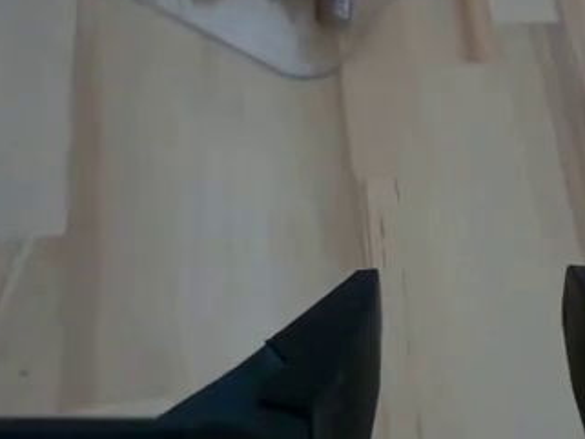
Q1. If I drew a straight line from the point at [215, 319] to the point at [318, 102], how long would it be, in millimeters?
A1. It's about 122 mm.

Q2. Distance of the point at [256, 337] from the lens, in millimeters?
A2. About 282 mm.

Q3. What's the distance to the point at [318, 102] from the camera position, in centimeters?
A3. Somewhere near 31.6 cm.

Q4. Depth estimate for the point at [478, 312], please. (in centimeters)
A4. About 27.9 cm from the camera.

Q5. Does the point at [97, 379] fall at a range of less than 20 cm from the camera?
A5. no

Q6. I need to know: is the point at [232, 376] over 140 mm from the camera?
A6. no

